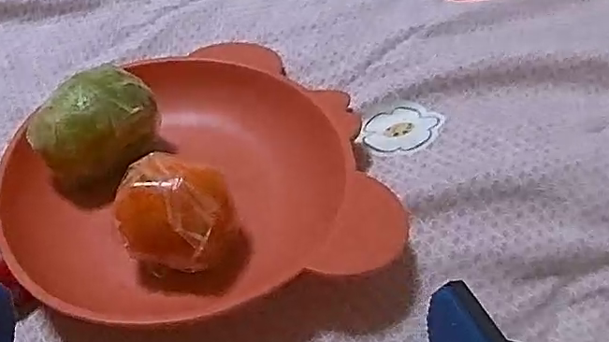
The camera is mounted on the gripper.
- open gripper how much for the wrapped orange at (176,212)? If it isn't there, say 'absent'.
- 4 centimetres
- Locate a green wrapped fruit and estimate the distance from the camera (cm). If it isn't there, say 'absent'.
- (94,123), 23 centimetres
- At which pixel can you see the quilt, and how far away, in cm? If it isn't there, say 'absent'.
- (555,100), 23 centimetres
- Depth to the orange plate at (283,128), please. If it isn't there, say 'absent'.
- 24 centimetres
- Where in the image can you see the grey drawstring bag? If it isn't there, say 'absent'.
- absent
